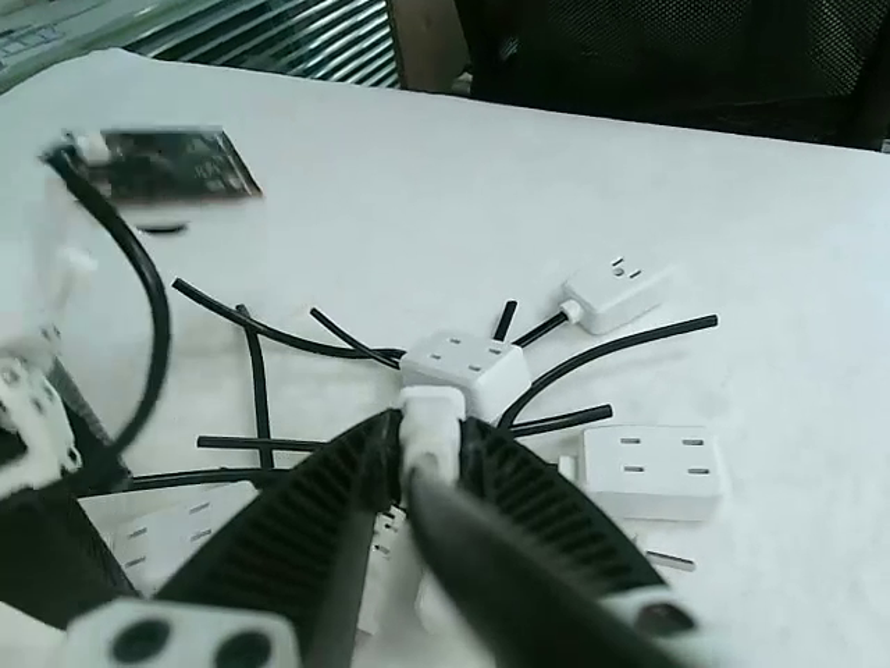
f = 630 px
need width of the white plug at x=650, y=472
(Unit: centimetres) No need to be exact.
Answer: My estimate is 3 cm.
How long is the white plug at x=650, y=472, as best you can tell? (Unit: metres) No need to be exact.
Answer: 0.05 m end to end.
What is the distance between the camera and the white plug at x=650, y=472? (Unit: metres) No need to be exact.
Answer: That's 0.23 m.
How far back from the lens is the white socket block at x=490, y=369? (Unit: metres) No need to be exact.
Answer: It's 0.25 m away.
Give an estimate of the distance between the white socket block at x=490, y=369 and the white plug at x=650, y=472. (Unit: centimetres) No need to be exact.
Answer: Roughly 7 cm.
